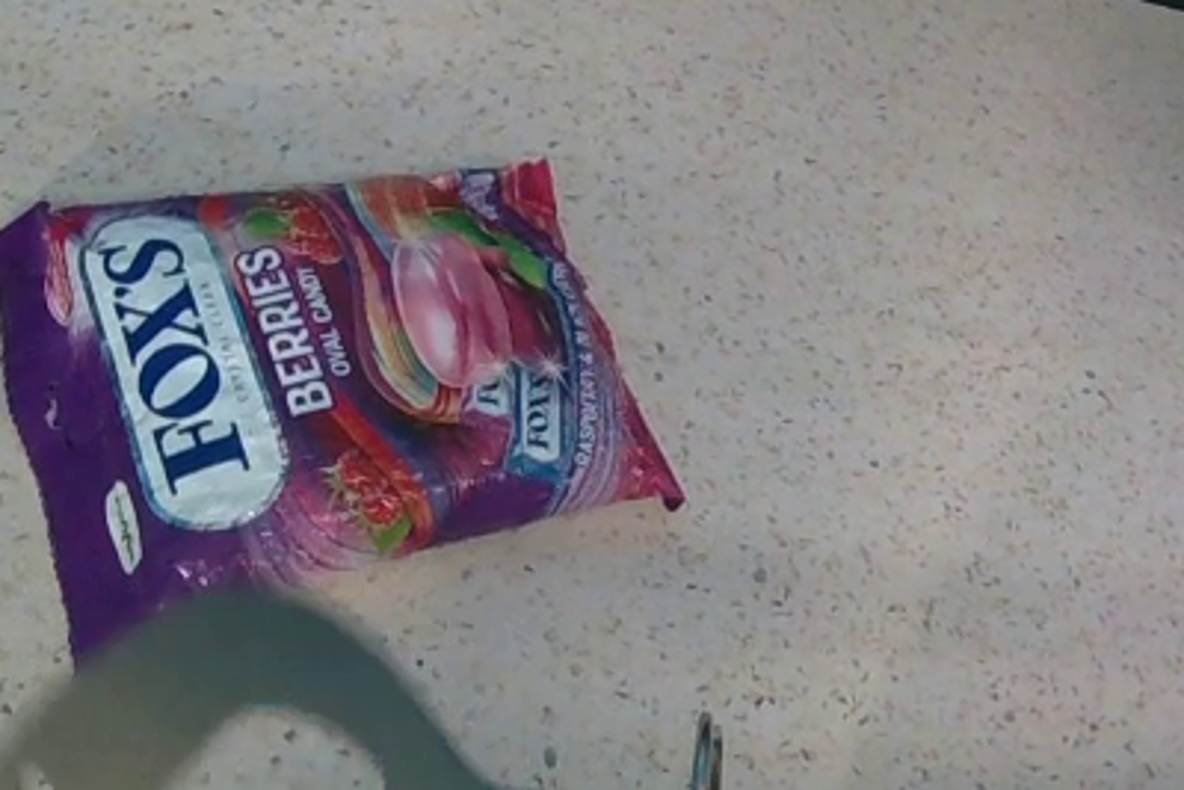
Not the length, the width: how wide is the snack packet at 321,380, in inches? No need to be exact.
6in
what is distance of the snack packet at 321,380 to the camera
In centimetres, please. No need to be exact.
30cm
